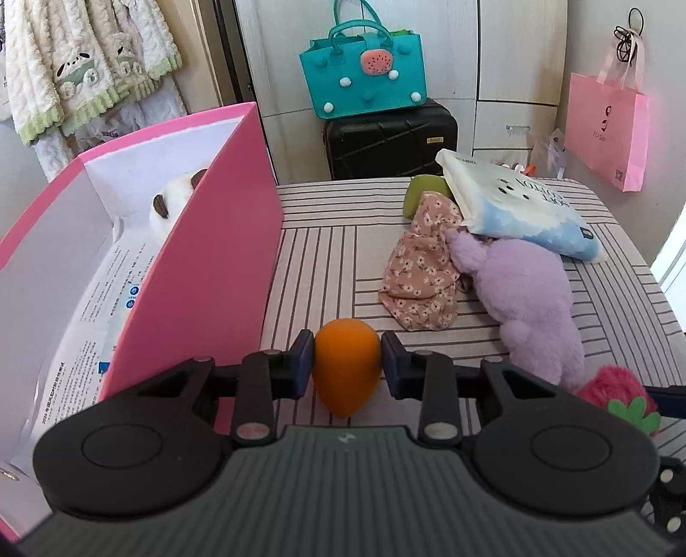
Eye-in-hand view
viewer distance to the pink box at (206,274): 5 inches
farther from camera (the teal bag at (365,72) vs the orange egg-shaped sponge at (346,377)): the teal bag
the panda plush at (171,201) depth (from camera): 8 inches
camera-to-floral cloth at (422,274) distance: 7 inches
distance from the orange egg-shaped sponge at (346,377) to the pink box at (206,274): 3 inches
